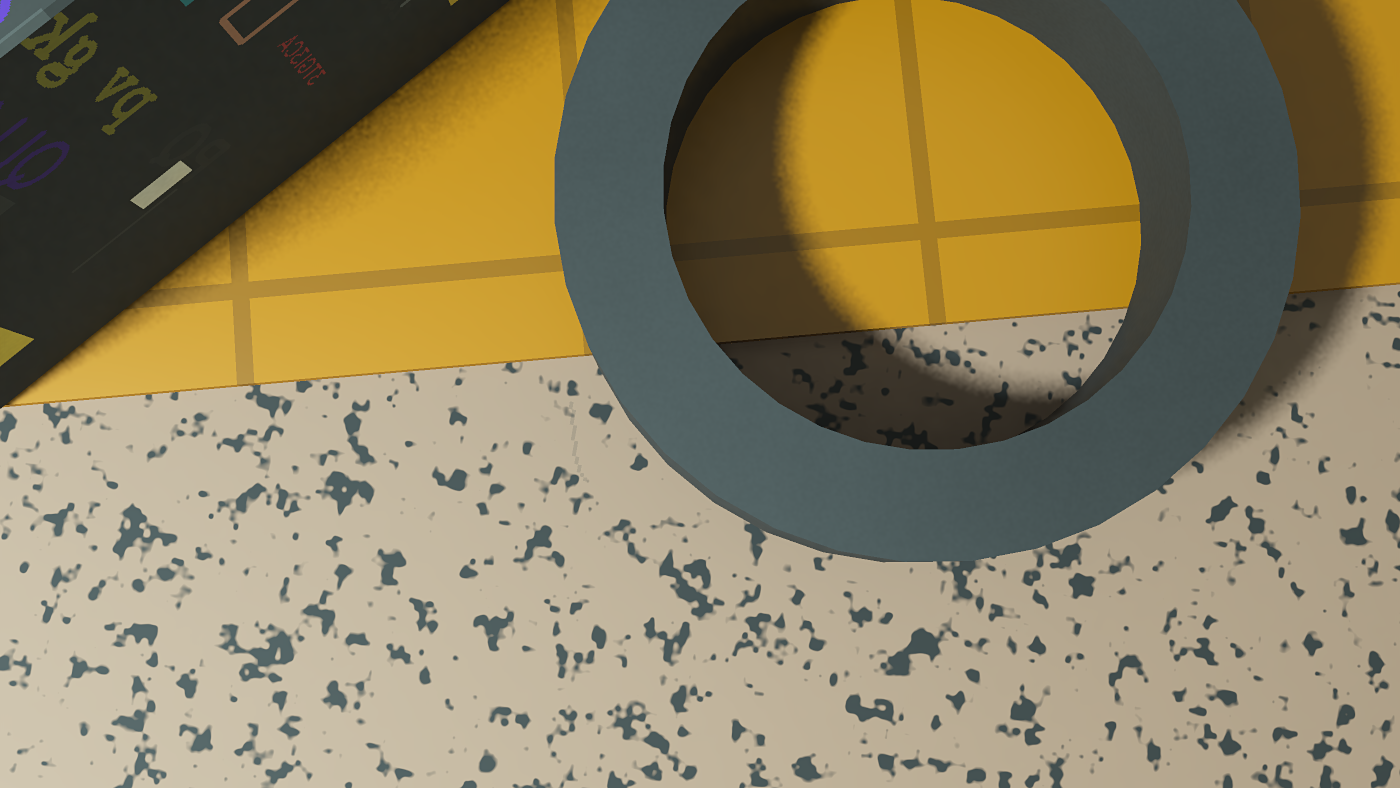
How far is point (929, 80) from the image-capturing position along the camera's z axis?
23.9 centimetres

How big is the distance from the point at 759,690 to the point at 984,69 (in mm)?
106

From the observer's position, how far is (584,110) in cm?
21.4

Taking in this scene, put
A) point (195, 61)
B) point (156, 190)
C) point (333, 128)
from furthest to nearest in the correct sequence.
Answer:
point (333, 128), point (156, 190), point (195, 61)

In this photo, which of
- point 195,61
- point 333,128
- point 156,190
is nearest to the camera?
point 195,61

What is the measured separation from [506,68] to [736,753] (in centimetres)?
11.5

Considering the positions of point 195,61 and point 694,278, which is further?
point 694,278

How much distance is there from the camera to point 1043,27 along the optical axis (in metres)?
0.235

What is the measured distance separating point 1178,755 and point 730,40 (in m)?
0.130

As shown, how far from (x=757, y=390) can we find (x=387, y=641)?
0.237 ft

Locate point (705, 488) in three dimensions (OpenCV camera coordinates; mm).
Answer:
(1, 14, 212)

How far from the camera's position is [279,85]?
0.682 ft

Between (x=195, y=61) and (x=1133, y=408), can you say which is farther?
(x=1133, y=408)

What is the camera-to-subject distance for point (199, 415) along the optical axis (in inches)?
9.25

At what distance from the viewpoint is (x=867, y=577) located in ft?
0.762

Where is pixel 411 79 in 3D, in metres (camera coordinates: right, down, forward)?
(-0.047, -0.051, 0.239)

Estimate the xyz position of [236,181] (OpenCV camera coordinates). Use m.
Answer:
(-0.070, -0.032, 0.224)

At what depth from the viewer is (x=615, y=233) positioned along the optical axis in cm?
21.2

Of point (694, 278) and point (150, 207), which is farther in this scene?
point (694, 278)

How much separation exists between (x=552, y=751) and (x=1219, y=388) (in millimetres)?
113

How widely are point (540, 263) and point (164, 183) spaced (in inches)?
2.27

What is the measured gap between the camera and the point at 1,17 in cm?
15.7

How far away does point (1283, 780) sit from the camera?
0.229 metres
